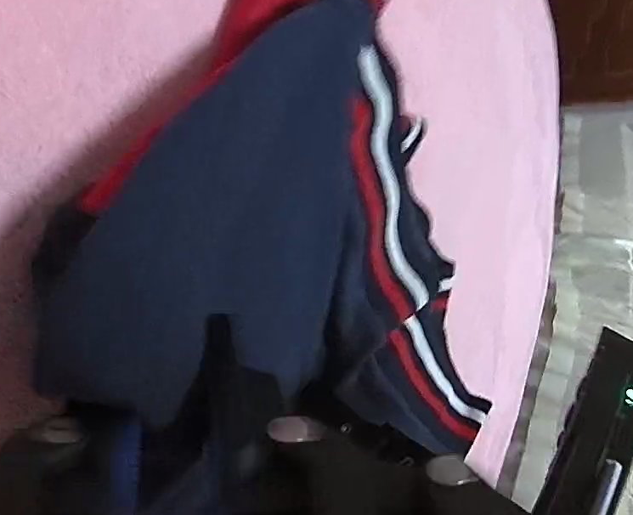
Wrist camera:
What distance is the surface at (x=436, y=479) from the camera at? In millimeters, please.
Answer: 77 mm
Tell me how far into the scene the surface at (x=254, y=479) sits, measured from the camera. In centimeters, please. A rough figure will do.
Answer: 8 cm
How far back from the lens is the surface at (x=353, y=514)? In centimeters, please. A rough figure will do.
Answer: 7 cm
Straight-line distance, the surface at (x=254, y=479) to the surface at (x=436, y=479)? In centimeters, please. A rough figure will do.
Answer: 3 cm
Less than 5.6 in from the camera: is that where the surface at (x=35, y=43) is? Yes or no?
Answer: yes
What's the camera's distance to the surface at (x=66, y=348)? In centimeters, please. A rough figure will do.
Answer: 10 cm
